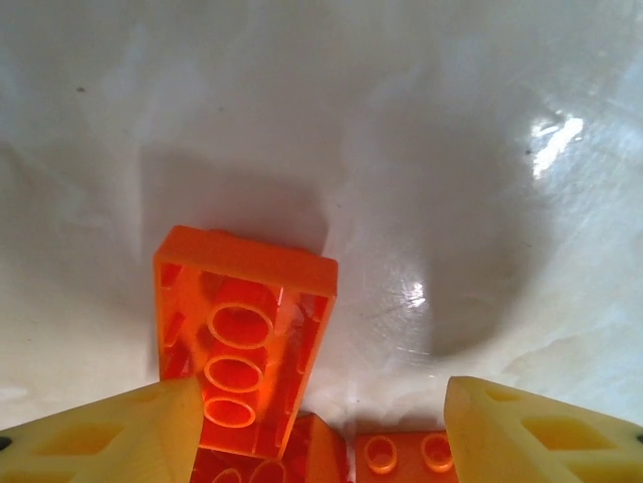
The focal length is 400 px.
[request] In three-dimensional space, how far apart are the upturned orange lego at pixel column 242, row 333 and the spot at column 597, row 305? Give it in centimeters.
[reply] Around 7.6 cm.
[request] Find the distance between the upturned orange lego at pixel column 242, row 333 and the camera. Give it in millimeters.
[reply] Maybe 80 mm.
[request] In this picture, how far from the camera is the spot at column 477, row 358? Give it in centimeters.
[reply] The camera is 9.7 cm from the spot at column 477, row 358.
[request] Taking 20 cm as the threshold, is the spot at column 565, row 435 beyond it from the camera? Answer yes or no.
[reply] No.
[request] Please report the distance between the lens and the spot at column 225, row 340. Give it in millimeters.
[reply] Close to 79 mm.
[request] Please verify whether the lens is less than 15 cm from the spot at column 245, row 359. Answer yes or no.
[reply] Yes.
